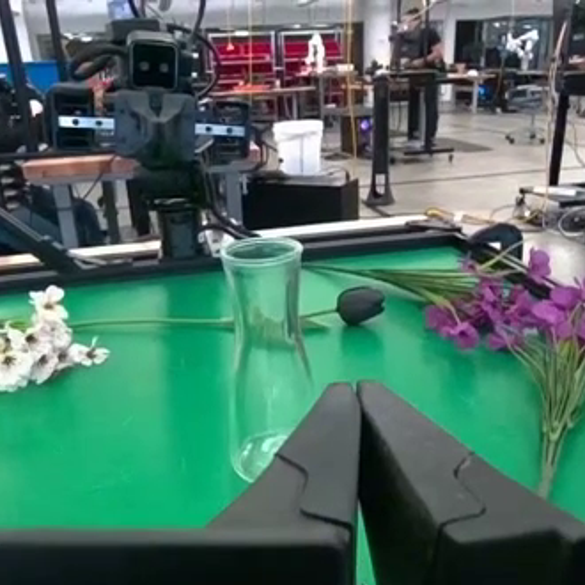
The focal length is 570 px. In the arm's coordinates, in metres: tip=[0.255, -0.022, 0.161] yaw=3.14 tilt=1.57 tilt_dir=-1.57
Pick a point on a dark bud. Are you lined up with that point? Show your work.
Dark bud: at (358, 300)
Spot straight below the gripper: below the picture
Offset right in the picture ≈ 0.050 m
Offset up in the picture ≈ 0.417 m
Picture right, in the arm's axes = (cos(yaw), sin(yaw)) = (cos(3.14), sin(3.14)) = (-1.000, 0.002)
Picture up, in the arm's axes = (-sin(yaw), cos(yaw)) = (-0.002, -1.000)
Move = offset right × picture right + offset up × picture up = 0.050 × (-1.000, 0.002) + 0.417 × (-0.002, -1.000) = (-0.051, -0.417) m
Target = tip + move = (0.255, -0.022) + (-0.051, -0.417) = (0.204, -0.439) m
Distance to move = √((-0.051)² + (-0.417)²) = 0.420 m
Lined up (within 0.02 m)? 0.420 ≥ 0.02, so no
